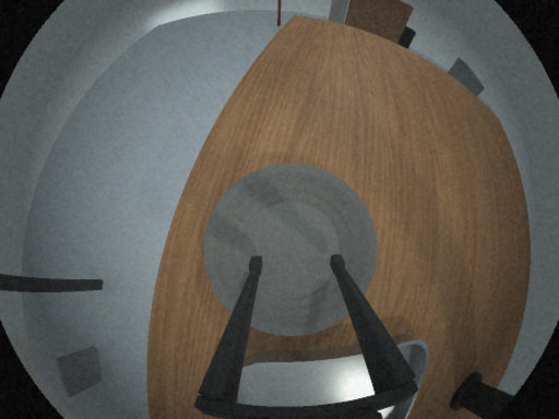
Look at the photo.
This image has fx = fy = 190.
How far is it from the fingertips to the plate seen at [289, 246] in centimeters?
=> 1.9 centimeters.
Please report the left/right offset of the tray seen at [322, 376] from the gripper. [centimeters]
=> Right: 3.2 centimeters.
How far does the hand need to go straight ahead to be even with the spot at pixel [381, 169] in centimeters?
=> 6.7 centimeters.
Does the spot at pixel [381, 169] lie on the left-hand or right-hand side of the gripper?
=> Right.
